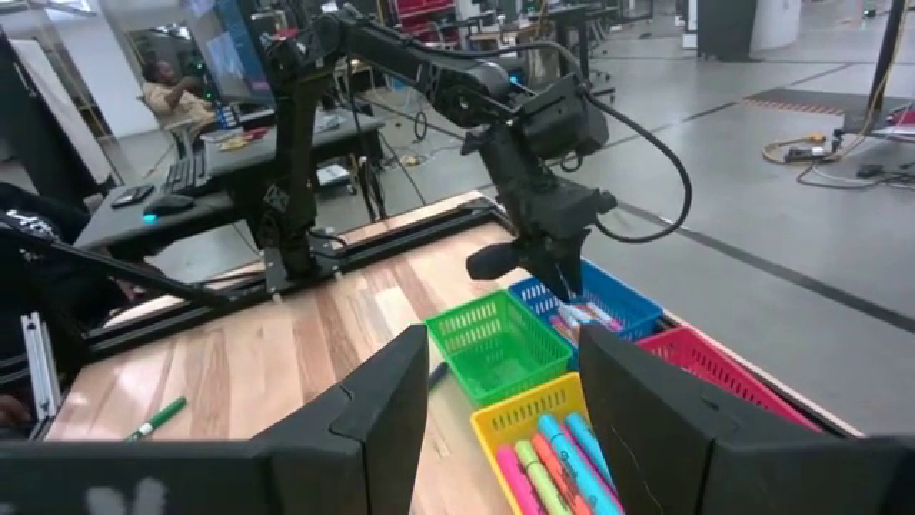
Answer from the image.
What is the up/down distance the TCP must travel in the tool frame to align with the blue marker at x=586, y=479? I need it in millimeters. Reply in plain English. -> 237 millimeters down relative to the gripper axis.
Tell me the sideways distance I'd have to cover to line up with the blue marker at x=586, y=479. I need it in millimeters. Reply in plain English. -> Looks like 91 millimeters right.
Distance from the jaw tips to the blue marker at x=586, y=479 along the approach axis? I need it in millimeters. Reply in plain English. -> Estimated 185 millimeters.
